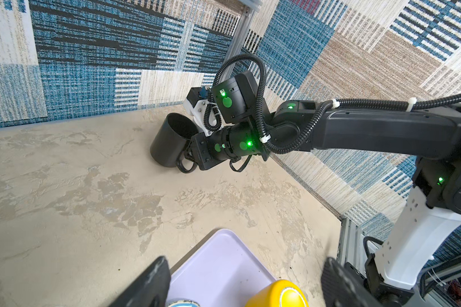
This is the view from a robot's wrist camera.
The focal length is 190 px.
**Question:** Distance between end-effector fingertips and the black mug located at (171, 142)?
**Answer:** about 14.5 inches

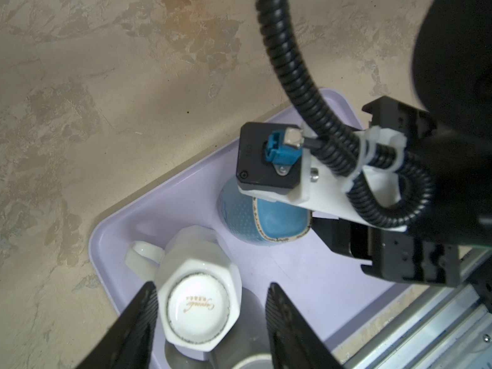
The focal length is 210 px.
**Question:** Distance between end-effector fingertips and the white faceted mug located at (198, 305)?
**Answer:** about 2.5 inches

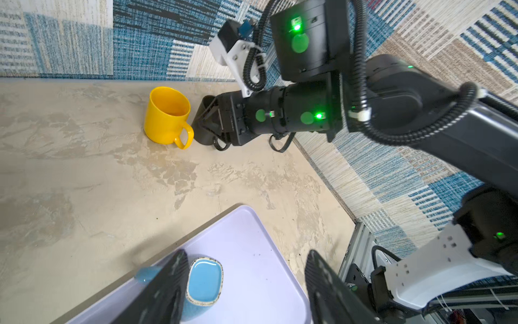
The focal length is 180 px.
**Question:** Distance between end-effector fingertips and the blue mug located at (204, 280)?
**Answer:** about 6.9 inches

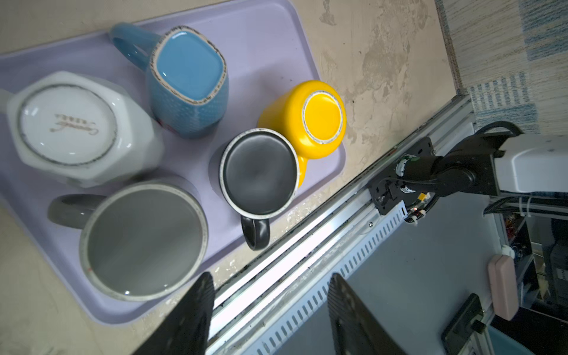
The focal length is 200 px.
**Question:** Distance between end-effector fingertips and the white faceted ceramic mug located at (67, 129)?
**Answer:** about 5.7 inches

